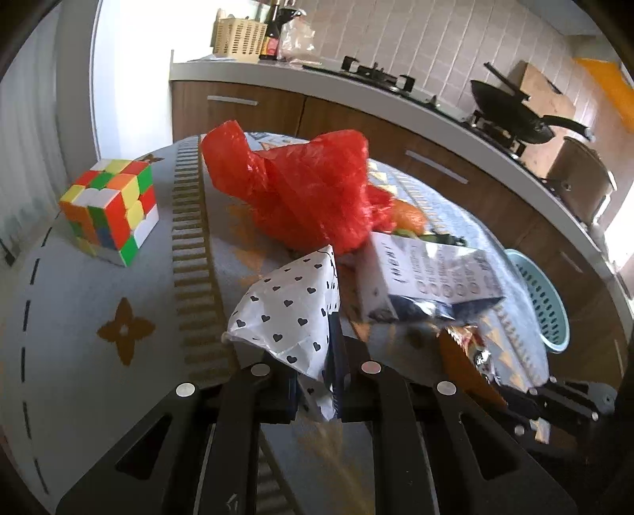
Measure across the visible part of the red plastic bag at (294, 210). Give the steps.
Physical size ≈ 7.4 cm
Edges: (292, 248), (300, 143)
Size in pixels = sqrt((300 - 292)^2 + (248 - 143)^2) = 105 px
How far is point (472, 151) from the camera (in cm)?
35.7
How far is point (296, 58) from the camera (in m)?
0.652
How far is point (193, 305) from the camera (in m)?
0.137
